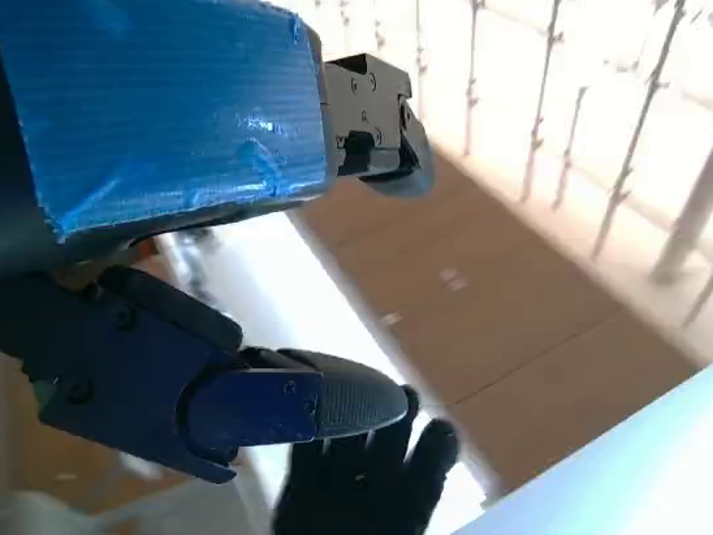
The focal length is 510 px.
Work out how far point (557, 514) is from the camera's viewpoint.
a. 0.86 metres b. 1.38 metres
Answer:
a.
Work out how far point (708, 270) is from the camera's viewpoint.
a. 2.51 metres b. 4.93 metres
Answer:
a.
Work out how far point (470, 194) is from the camera's viewpoint.
a. 2.68 metres b. 4.18 metres c. 6.53 metres
Answer:
a.
Work out how far point (574, 38) is from the camera's viewpoint.
a. 2.67 metres b. 4.00 metres
Answer:
a.
Work out how far point (433, 221) is from the camera's viewpoint.
a. 2.57 metres b. 5.45 metres c. 1.21 metres d. 11.55 metres
Answer:
a.
